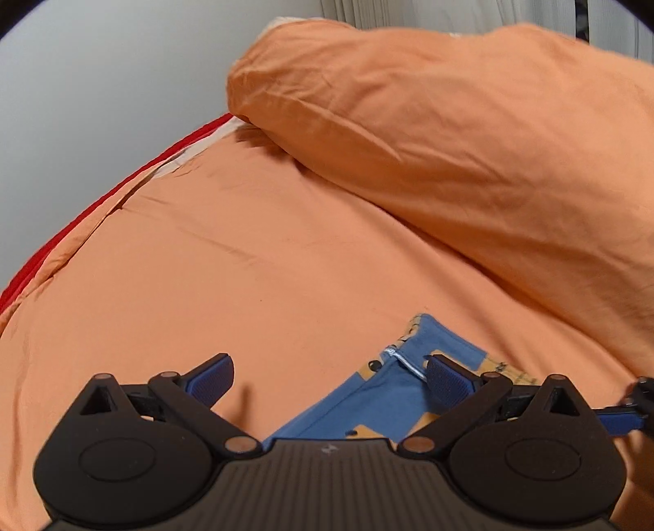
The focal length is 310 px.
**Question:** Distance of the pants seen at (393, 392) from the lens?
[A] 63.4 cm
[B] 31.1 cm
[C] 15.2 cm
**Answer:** [C] 15.2 cm

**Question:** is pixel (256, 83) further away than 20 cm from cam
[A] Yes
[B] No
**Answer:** [A] Yes

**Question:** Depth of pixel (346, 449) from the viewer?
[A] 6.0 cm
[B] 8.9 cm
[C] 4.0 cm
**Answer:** [A] 6.0 cm

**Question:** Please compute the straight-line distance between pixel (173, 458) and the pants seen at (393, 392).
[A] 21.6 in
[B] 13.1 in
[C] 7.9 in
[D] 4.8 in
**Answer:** [D] 4.8 in

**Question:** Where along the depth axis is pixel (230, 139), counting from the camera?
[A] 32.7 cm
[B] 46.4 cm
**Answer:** [B] 46.4 cm

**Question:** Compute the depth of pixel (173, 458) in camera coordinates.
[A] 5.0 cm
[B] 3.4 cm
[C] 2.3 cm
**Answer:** [A] 5.0 cm

